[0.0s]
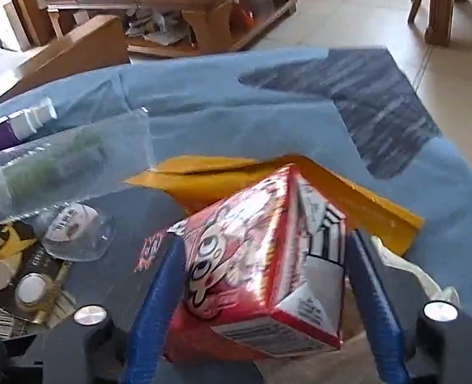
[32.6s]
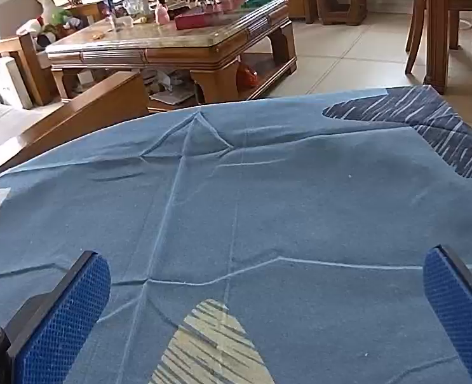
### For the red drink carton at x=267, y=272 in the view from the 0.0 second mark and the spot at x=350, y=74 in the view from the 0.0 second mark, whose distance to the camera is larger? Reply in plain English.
That's the spot at x=350, y=74 in the view from the 0.0 second mark.

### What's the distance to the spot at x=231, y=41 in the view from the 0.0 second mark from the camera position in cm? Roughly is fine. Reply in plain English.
Roughly 176 centimeters from the viewpoint.

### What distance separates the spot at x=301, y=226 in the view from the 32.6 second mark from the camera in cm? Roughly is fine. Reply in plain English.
23 centimeters or so.

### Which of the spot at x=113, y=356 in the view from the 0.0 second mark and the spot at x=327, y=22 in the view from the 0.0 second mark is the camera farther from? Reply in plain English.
The spot at x=327, y=22 in the view from the 0.0 second mark is further.

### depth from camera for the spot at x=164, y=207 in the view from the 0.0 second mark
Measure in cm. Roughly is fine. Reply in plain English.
It's about 21 centimeters away.

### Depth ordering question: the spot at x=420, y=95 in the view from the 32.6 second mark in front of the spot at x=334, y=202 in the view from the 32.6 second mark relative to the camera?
No

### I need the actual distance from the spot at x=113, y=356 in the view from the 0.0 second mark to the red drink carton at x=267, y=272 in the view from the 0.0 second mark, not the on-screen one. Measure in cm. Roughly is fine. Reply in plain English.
approx 4 centimeters

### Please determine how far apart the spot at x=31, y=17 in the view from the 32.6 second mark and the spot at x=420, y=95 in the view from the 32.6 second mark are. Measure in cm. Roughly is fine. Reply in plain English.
Looks like 379 centimeters.

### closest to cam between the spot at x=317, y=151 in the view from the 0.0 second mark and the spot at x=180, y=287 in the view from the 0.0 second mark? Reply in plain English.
The spot at x=180, y=287 in the view from the 0.0 second mark is the nearer one.

